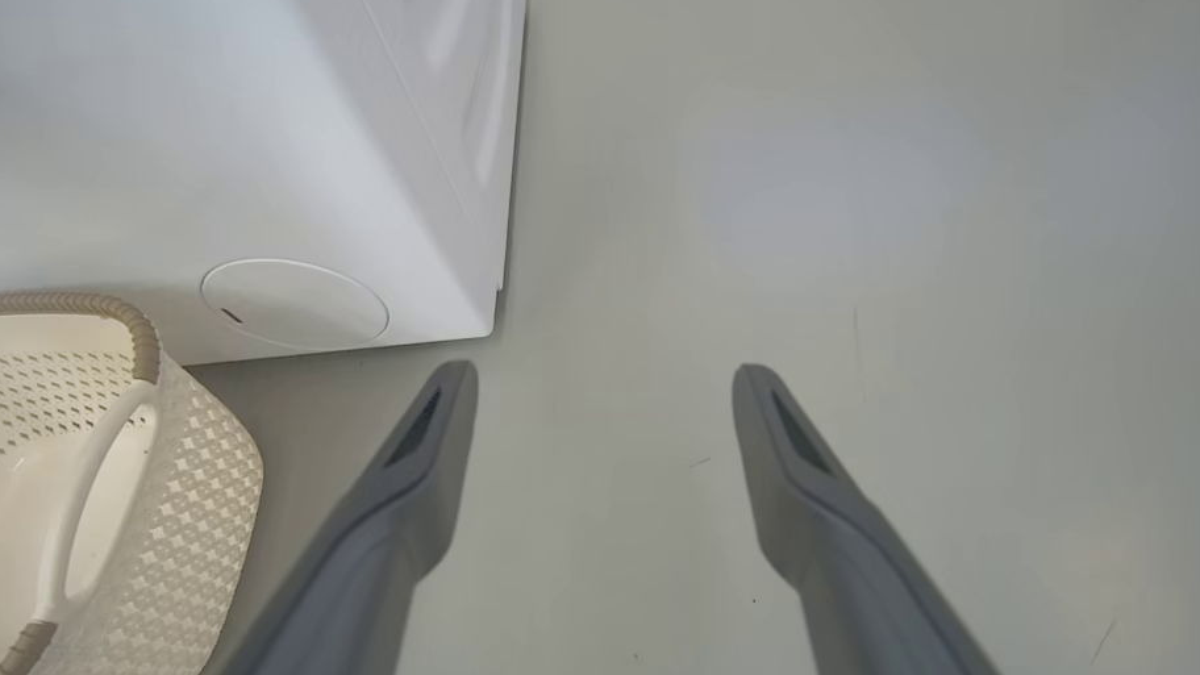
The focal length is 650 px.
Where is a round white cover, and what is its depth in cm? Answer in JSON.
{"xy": [295, 303], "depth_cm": 39.1}
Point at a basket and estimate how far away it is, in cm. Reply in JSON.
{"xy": [176, 433], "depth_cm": 33.0}
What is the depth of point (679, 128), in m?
0.526
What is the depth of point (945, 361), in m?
0.378
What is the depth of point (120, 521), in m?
0.300
